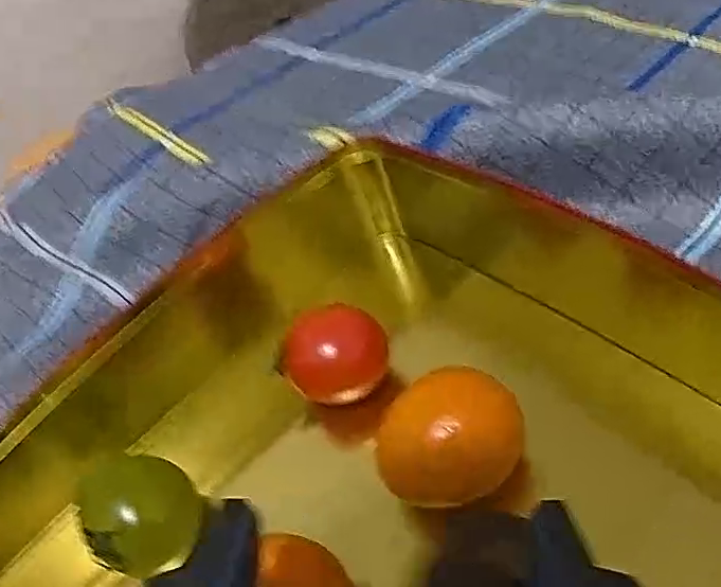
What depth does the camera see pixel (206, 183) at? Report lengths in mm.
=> ~260 mm
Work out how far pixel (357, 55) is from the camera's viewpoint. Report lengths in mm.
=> ~381 mm
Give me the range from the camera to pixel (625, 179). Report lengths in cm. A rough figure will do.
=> ~22 cm
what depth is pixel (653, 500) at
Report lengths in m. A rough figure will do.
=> ~0.15 m
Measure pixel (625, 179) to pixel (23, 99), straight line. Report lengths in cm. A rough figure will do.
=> ~151 cm
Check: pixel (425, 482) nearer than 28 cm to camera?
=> yes
